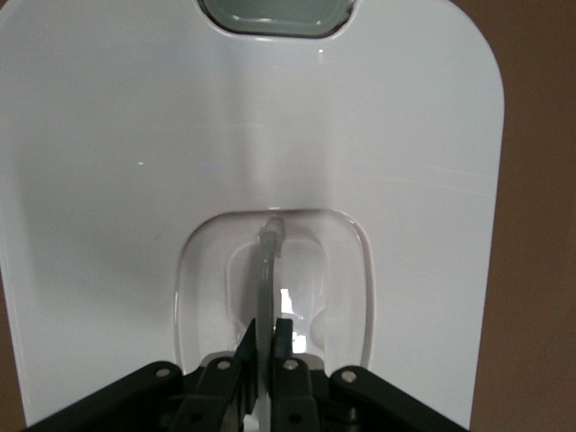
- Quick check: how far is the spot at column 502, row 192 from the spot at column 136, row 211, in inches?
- About 10.2 inches.
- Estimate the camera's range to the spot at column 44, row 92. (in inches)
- 5.4 inches.
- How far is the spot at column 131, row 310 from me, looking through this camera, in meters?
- 0.157 meters or so.
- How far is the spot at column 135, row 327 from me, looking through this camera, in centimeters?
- I'd say 15.9 centimeters.
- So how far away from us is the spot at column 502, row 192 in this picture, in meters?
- Somewhere near 0.267 meters.
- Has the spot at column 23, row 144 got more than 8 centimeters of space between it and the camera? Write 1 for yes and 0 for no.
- 1
